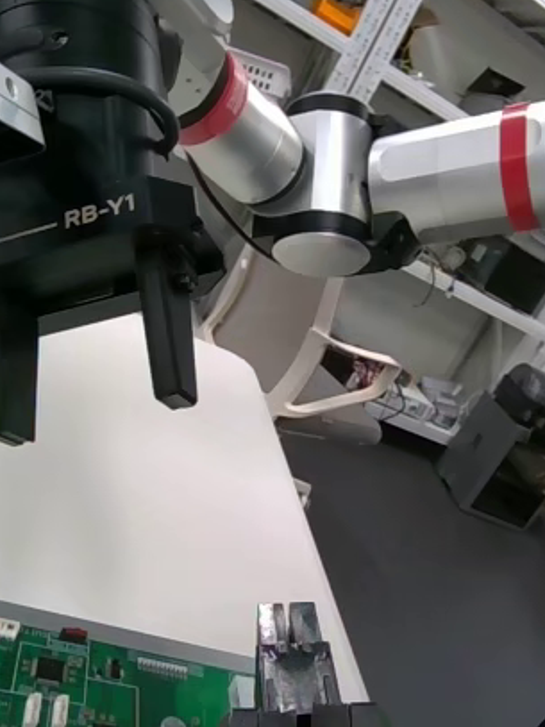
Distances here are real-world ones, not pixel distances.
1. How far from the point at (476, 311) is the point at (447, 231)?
3530 mm
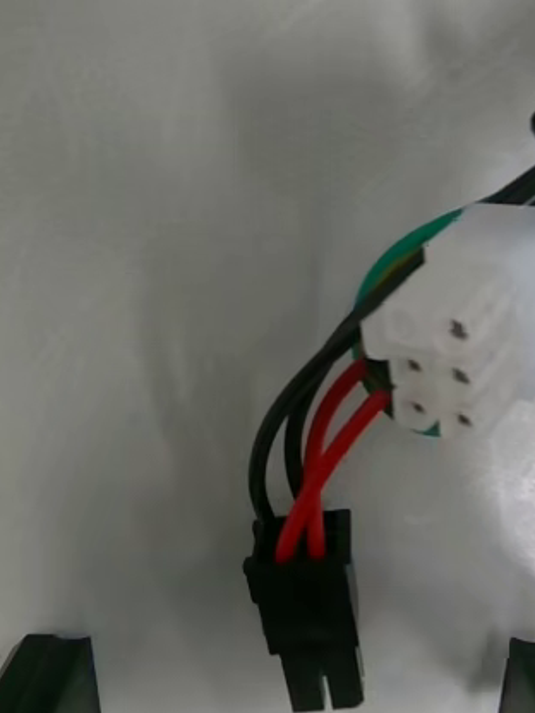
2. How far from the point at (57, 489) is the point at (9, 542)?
11 mm
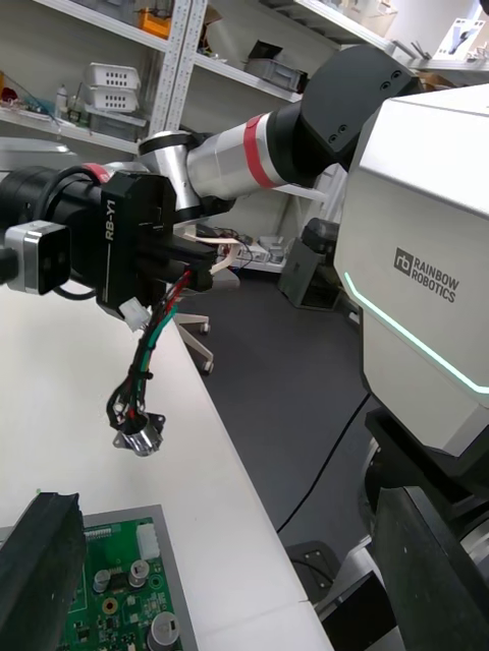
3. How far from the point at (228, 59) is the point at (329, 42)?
835 mm
